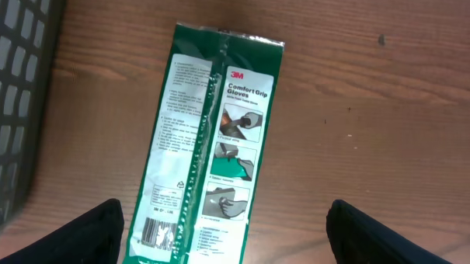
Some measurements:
fingers -> the packet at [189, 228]: lateral, vertical, depth? In inches, please. A rough figure will do.
Answer: 2 inches to the left, 7 inches down and 6 inches forward
